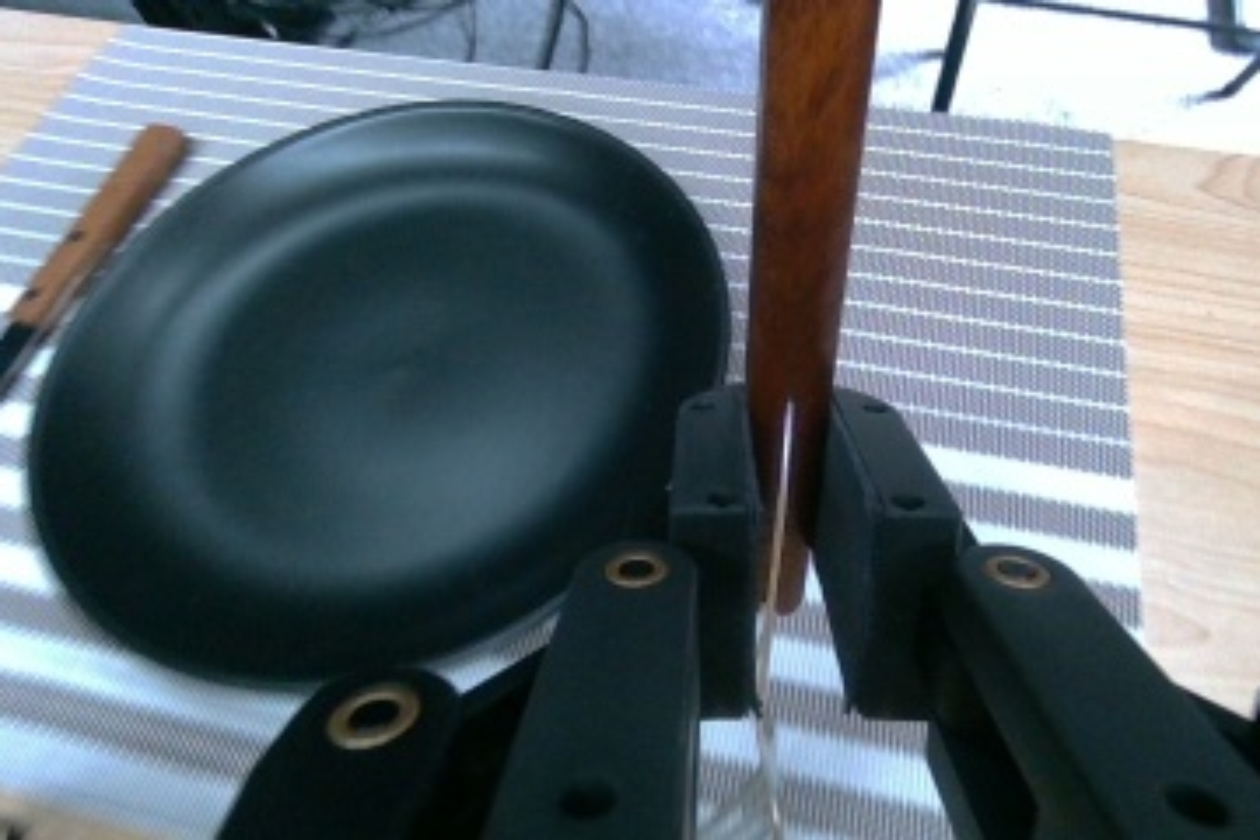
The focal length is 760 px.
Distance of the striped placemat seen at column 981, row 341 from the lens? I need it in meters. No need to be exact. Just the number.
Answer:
0.25
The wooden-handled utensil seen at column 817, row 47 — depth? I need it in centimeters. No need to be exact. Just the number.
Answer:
7
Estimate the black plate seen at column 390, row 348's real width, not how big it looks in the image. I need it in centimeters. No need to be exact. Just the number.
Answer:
21
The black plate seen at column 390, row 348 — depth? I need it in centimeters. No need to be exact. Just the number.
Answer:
25
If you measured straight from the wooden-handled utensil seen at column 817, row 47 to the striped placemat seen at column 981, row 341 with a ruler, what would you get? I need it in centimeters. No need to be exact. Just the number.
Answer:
20
